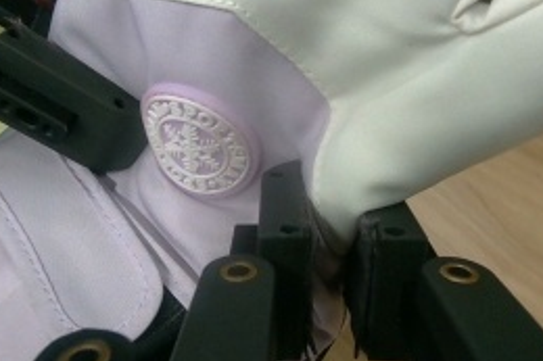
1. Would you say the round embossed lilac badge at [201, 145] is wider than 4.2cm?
nope
